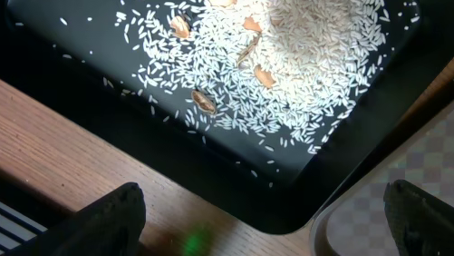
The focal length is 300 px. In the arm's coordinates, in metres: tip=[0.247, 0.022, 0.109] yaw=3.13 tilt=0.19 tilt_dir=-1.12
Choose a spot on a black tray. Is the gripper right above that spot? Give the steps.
Black tray: at (59, 80)
Spot straight below the gripper: (275, 93)
Gap right in the picture ≈ -0.151 m
Gap up in the picture ≈ 0.008 m
Picture right, in the arm's axes = (cos(yaw), sin(yaw)) = (cos(3.13), sin(3.13)) = (-1.000, 0.012)
Picture up, in the arm's axes = (-sin(yaw), cos(yaw)) = (-0.012, -1.000)
Move = gap right * picture right + gap up * picture up = -0.151 * (-1.000, 0.012) + 0.008 * (-0.012, -1.000) = (0.151, -0.010) m
New position = tip + move = (0.247, 0.022) + (0.151, -0.010) = (0.398, 0.012) m
Length of the move = sqrt(0.151^2 + (-0.010)^2) = 0.151 m
Lined up (within 0.02 m)? 0.151 >= 0.02, so no
